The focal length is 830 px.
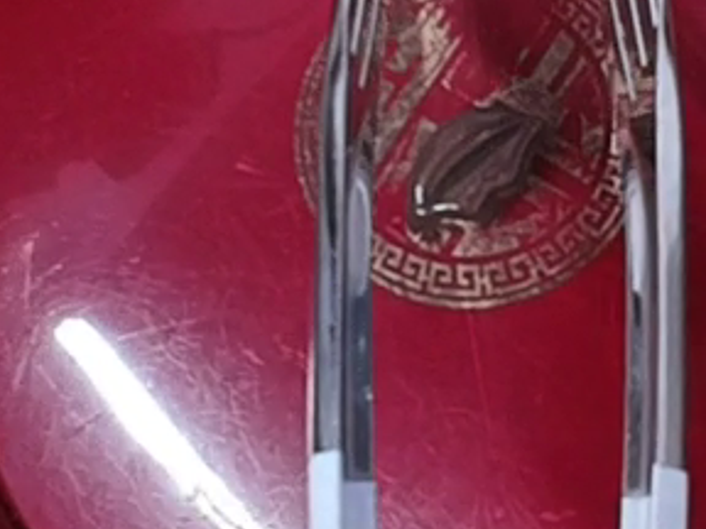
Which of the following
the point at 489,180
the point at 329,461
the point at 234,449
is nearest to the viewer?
the point at 329,461

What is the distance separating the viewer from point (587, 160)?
0.487ft

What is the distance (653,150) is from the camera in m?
0.093

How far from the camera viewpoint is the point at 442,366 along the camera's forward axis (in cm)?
15.5

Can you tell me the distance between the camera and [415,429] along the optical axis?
0.156 meters

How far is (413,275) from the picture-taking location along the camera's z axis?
0.157 meters

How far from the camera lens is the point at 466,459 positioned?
0.153 meters

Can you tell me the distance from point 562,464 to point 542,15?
86 mm

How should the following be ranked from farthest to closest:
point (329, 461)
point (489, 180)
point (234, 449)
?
point (234, 449)
point (489, 180)
point (329, 461)

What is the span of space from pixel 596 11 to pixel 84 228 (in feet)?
0.386

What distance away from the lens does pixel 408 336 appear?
0.516 feet

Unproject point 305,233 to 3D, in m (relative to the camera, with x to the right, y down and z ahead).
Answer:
(-0.009, -0.006, 0.165)

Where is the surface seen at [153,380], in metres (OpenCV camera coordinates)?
(-0.043, 0.024, 0.173)

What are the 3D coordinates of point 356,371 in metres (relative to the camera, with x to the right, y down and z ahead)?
(0.000, 0.011, 0.088)

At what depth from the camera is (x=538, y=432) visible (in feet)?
0.491

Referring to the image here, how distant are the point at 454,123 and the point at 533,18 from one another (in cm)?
2.8

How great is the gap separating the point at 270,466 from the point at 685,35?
117 millimetres

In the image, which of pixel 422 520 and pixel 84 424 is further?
pixel 84 424

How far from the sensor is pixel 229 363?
0.168 m

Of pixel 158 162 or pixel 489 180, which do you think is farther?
pixel 158 162

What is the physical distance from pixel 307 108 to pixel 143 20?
1.85 inches
